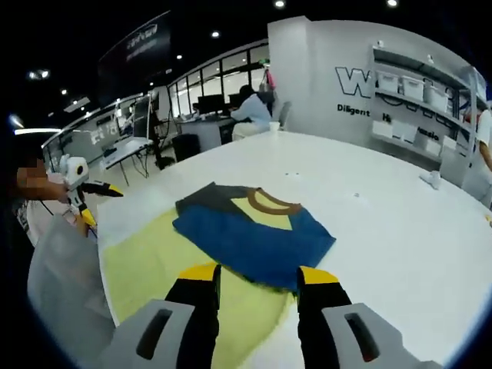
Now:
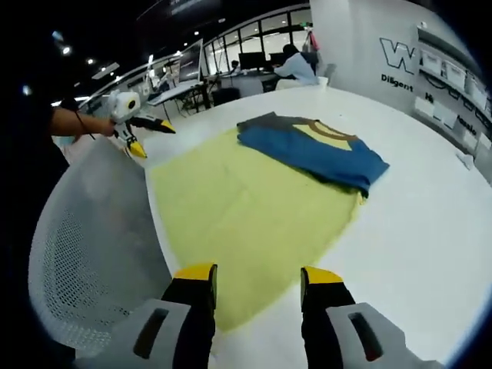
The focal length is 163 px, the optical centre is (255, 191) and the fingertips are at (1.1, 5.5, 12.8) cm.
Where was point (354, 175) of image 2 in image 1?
[287, 270]
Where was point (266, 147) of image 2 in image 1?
[198, 238]
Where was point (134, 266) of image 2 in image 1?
out of view
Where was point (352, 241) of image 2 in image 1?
[277, 344]
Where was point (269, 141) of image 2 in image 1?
[201, 229]
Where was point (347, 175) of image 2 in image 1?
[277, 273]
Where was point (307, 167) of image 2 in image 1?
[235, 266]
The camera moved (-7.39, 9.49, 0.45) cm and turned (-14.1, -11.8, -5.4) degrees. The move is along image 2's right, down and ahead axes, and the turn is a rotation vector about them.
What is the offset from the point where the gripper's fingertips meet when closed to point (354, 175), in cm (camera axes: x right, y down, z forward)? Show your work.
Match in image 1: (287, 270)
Lens distortion: too large to triangulate
Depth ≈ 22.0 cm
Right of the camera ≈ 15.3 cm
Down from the camera ≈ -2.5 cm
From the fingertips = (right, down, depth) − fingertips = (15.3, -2.5, 22.0) − (1.1, 5.5, 12.8) = (14.2, -8.0, 9.2) cm
Would closing now pinch that exact spot? no
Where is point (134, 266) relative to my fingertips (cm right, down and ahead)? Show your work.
Match in image 1: out of view, so can't triangulate
Depth ≈ 13.6 cm
Right of the camera ≈ -14.2 cm
Down from the camera ≈ 8.7 cm
From the fingertips = (right, down, depth) − fingertips = (-14.2, 8.7, 13.6) − (1.1, 5.5, 12.8) = (-15.3, 3.2, 0.8) cm
Would closing now pinch that exact spot? no
